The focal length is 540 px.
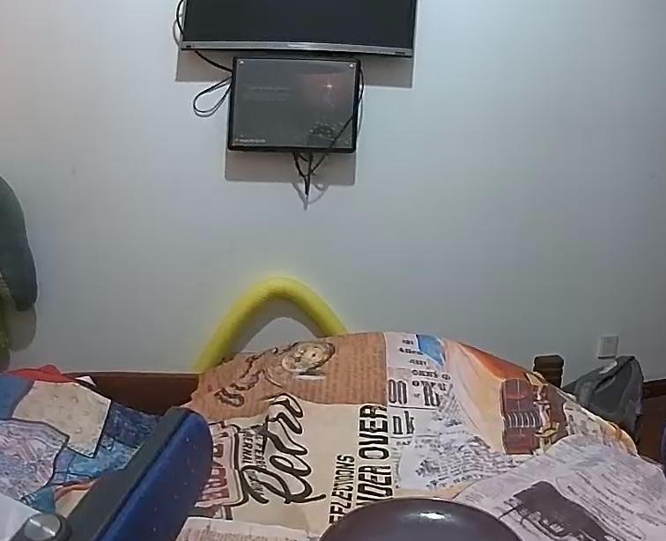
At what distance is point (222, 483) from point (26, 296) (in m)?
1.373

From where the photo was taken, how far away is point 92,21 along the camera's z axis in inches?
60.49

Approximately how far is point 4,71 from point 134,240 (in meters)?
0.779

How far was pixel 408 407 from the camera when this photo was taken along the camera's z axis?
0.809 m

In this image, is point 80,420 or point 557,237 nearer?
point 80,420

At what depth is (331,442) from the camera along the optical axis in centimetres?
72.4

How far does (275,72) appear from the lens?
5.057 ft

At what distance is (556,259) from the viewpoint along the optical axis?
71.73 inches

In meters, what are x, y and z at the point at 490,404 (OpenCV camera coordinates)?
(0.242, 0.213, 0.809)

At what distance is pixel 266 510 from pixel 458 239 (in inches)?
54.73

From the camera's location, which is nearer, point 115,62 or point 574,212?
point 115,62

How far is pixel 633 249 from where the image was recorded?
6.052ft

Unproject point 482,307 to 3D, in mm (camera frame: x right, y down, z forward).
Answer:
(517, 129, 1836)

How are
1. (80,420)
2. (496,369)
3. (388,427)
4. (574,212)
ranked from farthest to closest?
(574,212) → (80,420) → (496,369) → (388,427)

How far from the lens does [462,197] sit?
1747 mm

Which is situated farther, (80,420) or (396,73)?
(396,73)

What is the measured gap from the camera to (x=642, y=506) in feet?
1.651

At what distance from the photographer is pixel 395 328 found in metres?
1.822

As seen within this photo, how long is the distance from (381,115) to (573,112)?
2.275 feet

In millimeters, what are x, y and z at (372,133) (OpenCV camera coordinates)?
(117, -433, 1681)

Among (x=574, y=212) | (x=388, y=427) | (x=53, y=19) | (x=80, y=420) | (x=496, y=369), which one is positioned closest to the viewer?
(x=388, y=427)

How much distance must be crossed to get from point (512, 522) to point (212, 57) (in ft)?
5.078

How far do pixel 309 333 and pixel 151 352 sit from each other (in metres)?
0.548
